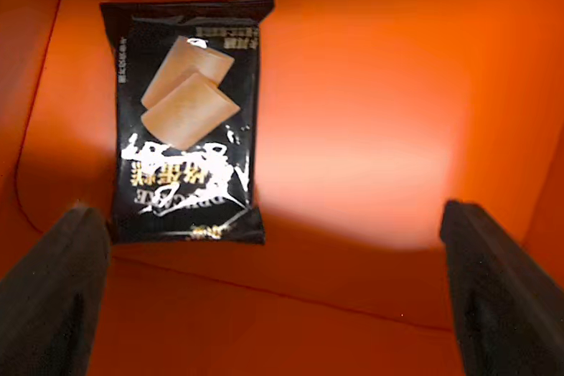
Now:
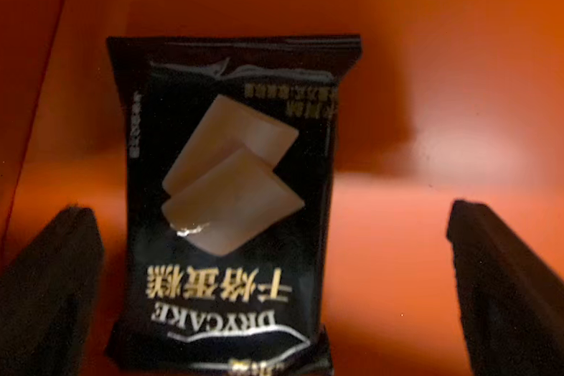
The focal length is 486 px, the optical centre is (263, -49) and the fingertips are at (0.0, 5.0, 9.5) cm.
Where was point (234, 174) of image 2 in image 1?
[191, 90]
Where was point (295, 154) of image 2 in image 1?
[232, 75]
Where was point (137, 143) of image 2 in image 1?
[123, 72]
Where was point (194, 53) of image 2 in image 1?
[161, 10]
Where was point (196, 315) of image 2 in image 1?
[166, 195]
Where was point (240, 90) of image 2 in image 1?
[193, 32]
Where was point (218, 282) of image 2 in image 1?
[182, 170]
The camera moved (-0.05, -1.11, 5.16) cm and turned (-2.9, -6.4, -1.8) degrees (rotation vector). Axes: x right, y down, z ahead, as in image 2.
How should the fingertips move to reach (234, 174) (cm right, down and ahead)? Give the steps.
Same point in image 1: (191, 90)
Lens distortion: small
Without the rotation = (191, 90) rotated by (2.9, 6.4, 1.8) degrees = (243, 61)
Disparity in y = 61 - 174 = -113 px
Pixels from centre = 61 - (-49) = 110 px
Depth = (focal length * move down - pixels from centre * move ahead) / disparity = (486 * (-1.11) - 110 * 5.16) / (-113) = (-539.46 - 567.6) / (-113) = -1107.06 / (-113) = 9.8 cm
Right of the camera ~ -0.6 cm
Down from the camera ~ 4.2 cm
From the fingertips = (right, down, depth) - fingertips = (-0.6, 4.2, 9.8) - (0.0, 5.0, 9.5) = (-0.6, -0.8, 0.3) cm
Would the fingertips close on that exact spot? maybe
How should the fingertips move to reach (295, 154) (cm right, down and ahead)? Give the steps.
Same point in image 1: (232, 75)
Lens distortion: small
Without the rotation = (232, 75) rotated by (2.9, 6.4, 1.8) degrees = (283, 49)
Disparity in y = 49 - 154 = -105 px
Pixels from centre = 49 - (-49) = 98 px
Depth = (focal length * move down - pixels from centre * move ahead) / disparity = (486 * (-1.11) - 98 * 5.16) / (-105) = (-539.46 - 505.68) / (-105) = -1045.14 / (-105) = 10.0 cm
Right of the camera ~ 0.6 cm
Down from the camera ~ 3.9 cm
From the fingertips = (right, down, depth) - fingertips = (0.6, 3.9, 10.0) - (0.0, 5.0, 9.5) = (0.6, -1.1, 0.5) cm
Would the fingertips close on that exact spot? maybe
